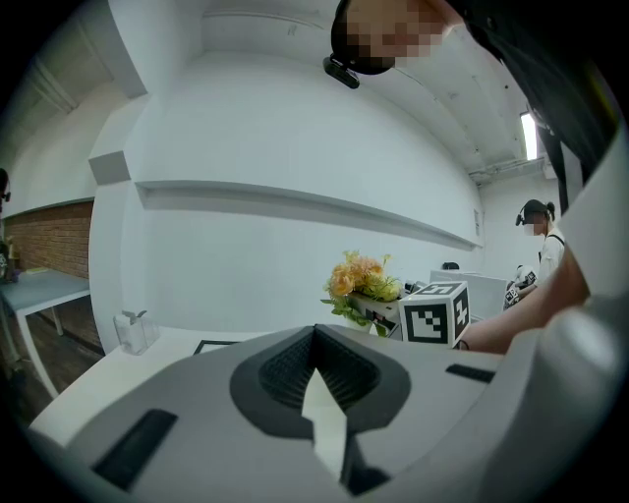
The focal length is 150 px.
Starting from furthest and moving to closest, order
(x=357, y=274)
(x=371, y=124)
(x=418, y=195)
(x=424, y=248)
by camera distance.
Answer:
(x=424, y=248)
(x=418, y=195)
(x=371, y=124)
(x=357, y=274)

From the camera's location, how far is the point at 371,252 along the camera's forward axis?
123.5 cm

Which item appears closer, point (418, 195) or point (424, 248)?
point (418, 195)

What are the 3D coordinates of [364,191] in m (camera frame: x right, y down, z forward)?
(0.377, -0.468, 1.059)

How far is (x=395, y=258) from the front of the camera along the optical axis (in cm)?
133.5

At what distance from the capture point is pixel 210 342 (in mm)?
387

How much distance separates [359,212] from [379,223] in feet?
0.788

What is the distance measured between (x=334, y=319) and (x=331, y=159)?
1.232 m

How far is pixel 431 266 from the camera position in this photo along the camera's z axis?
1.583 meters

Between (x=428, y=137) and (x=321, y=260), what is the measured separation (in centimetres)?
239.8

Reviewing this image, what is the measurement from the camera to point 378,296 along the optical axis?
23.7 centimetres

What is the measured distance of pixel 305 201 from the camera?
1.026 meters

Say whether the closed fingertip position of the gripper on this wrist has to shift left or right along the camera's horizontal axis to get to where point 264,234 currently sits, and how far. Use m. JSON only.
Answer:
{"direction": "left", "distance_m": 0.337}

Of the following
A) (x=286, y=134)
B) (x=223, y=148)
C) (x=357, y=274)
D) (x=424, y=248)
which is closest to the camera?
(x=357, y=274)

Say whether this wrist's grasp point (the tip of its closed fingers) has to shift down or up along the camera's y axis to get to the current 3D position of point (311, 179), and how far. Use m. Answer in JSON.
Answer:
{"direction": "up", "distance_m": 0.529}

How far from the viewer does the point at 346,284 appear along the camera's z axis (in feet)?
0.799

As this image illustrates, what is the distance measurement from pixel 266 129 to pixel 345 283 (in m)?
1.100

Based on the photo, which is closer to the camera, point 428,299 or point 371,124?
point 428,299

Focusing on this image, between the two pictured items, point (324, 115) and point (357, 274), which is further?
point (324, 115)

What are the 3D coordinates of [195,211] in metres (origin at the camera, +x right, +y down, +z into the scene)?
(-0.772, -0.260, 0.786)

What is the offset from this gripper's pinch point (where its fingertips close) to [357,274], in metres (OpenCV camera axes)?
(0.066, -0.014, 0.142)

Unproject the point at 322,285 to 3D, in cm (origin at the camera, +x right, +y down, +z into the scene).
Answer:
(5.9, 25.2, 109.1)

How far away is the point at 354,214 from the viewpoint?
1163mm

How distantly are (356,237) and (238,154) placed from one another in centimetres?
102.5

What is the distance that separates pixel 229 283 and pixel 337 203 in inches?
36.66

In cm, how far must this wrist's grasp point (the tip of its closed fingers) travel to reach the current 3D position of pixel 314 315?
106.1

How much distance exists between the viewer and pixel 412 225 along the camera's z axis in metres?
1.413
